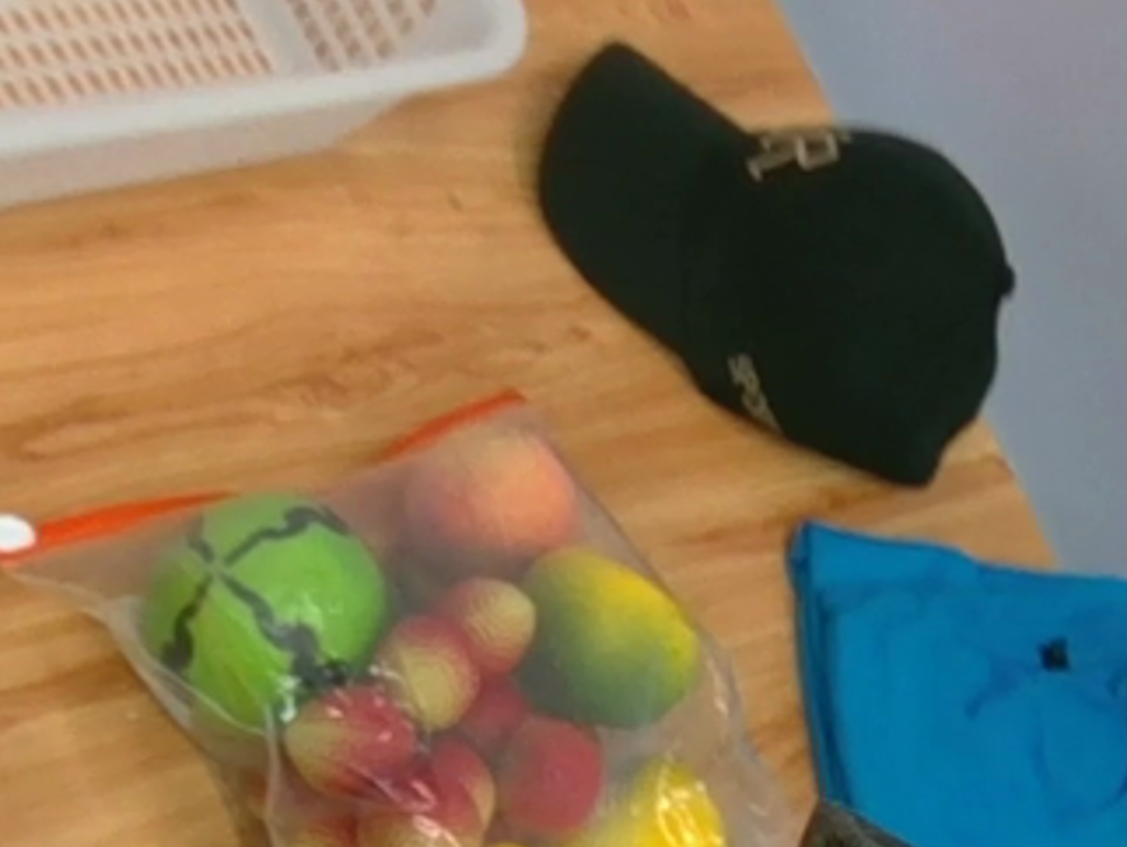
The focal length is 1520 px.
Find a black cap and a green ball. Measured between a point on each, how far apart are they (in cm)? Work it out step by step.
Black cap: at (775, 257), depth ≈ 68.5 cm
Green ball: at (260, 589), depth ≈ 47.6 cm
Gap in the image plane ≈ 26.8 cm
Depth gap = 68.5 − 47.6 = 20.9 cm
Distance = √(gap in the image plane² + depth gap²) = √(26.8² + 20.9²) = 34.0 cm
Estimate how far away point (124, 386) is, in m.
0.563
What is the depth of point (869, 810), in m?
0.651
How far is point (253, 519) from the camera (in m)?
0.489
